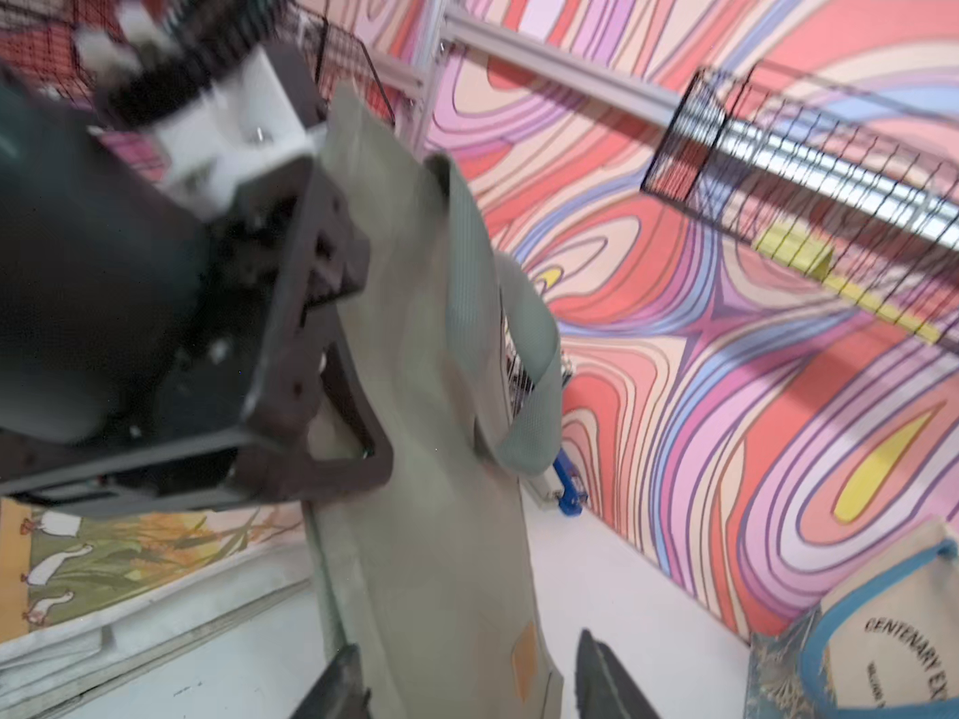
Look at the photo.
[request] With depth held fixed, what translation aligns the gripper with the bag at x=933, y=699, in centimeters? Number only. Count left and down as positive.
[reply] [-31.7, 22.4]
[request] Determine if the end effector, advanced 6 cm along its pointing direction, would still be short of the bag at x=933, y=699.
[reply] yep
